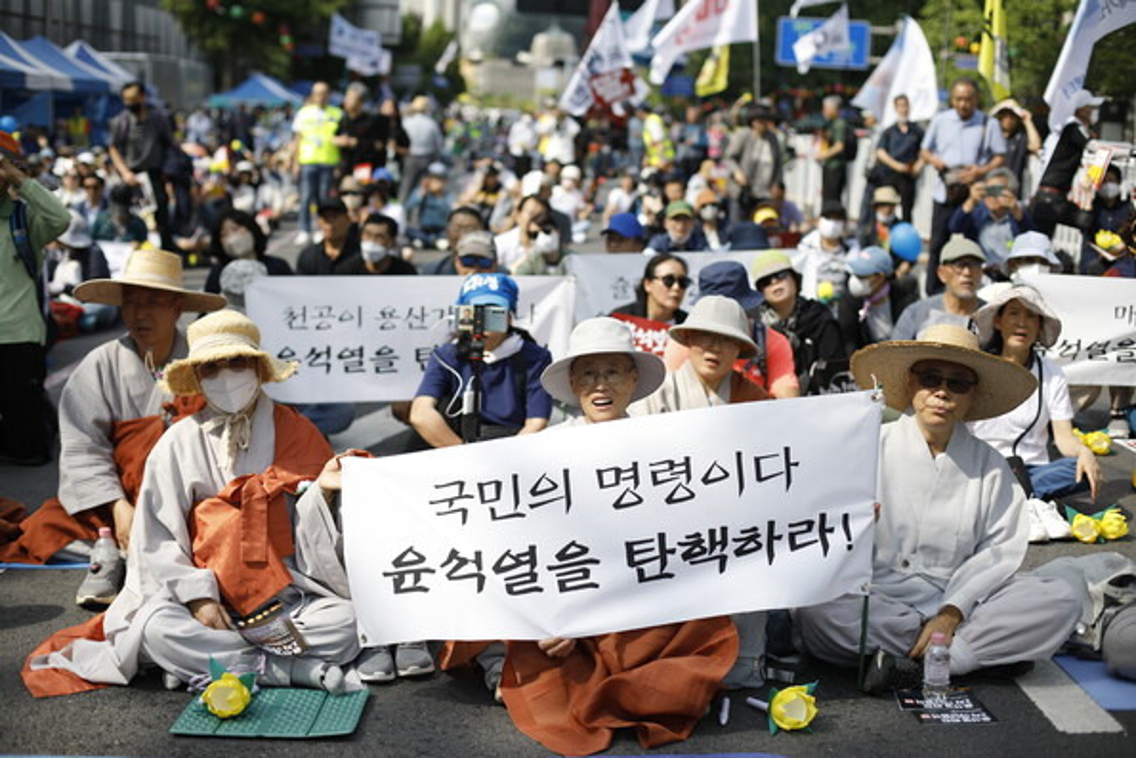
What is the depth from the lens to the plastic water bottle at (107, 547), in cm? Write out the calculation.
Edge pixels: (102, 527), (102, 572)
True span across the line of sight: about 18.0 cm
Span in pixels = 572 - 527 = 45 px
Focal length: about 1540 px
Depth = focal length * true span / span in pixels = 1540 * 18.0 / 45 = 616.0 cm
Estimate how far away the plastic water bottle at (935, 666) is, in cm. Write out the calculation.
Edge pixels: (936, 632), (935, 708)
True span across the line of sight: about 24.9 cm
Span in pixels = sqrt((936 - 935)^2 + (708 - 632)^2) = 76 px
Depth = focal length * true span / span in pixels = 1540 * 24.9 / 76 = 504.6 cm
